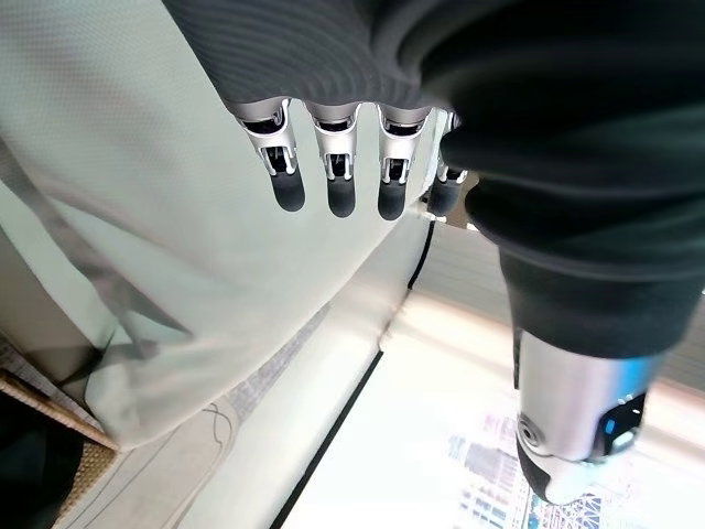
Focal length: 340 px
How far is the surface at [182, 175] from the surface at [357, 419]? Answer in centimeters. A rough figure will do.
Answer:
About 216 cm.
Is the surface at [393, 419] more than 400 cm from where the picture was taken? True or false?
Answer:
False
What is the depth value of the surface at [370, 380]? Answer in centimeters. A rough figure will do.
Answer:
239 cm from the camera.
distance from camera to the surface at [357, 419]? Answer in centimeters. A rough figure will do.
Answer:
It's about 222 cm away.
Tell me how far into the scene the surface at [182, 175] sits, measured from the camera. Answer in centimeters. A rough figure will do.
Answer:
It's roughly 28 cm from the lens.
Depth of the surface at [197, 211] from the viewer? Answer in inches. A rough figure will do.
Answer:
It's about 12 in away.
